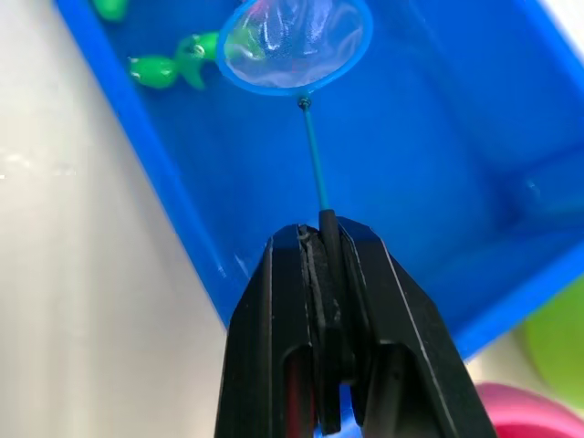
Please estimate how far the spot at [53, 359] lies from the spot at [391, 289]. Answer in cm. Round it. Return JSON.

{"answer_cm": 19}

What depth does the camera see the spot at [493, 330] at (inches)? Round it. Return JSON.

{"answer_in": 5}

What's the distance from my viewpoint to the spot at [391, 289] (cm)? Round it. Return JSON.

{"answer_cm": 6}

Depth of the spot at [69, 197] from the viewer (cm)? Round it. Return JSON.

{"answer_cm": 20}

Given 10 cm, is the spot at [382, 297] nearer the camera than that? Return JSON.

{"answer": true}

